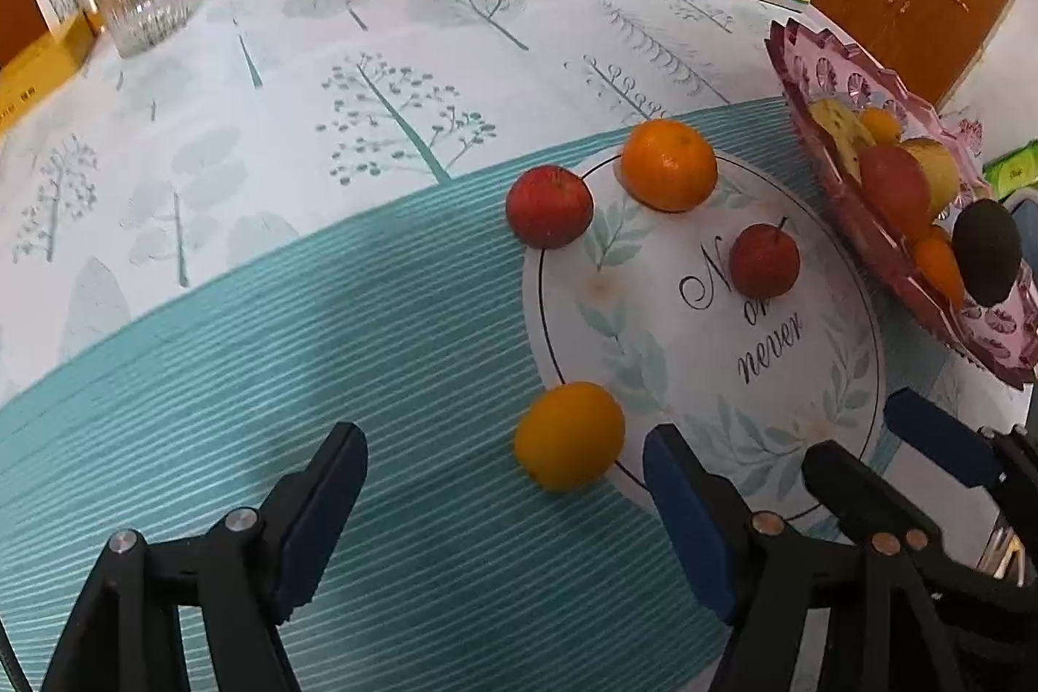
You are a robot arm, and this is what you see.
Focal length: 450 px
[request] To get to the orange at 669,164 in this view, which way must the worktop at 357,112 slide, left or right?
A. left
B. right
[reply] B. right
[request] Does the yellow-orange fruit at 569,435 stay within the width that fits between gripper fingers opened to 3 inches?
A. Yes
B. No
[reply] A. Yes
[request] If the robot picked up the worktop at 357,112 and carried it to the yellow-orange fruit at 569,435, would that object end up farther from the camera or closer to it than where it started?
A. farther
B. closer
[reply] B. closer
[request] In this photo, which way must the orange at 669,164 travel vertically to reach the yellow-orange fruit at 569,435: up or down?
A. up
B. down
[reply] B. down
